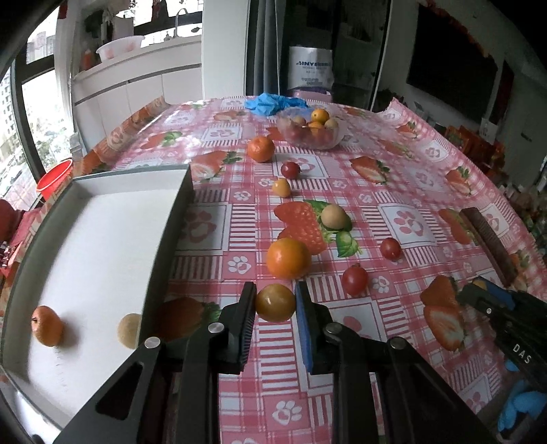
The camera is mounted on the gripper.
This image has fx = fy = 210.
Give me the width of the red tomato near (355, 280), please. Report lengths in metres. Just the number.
0.025
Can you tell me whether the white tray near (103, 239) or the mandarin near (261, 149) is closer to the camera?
white tray
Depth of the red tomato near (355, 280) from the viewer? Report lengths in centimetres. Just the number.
16.0
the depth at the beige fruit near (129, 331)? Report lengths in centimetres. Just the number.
10.8
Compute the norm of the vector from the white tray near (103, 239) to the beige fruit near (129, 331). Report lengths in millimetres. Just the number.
136
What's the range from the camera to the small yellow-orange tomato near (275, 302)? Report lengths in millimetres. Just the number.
108
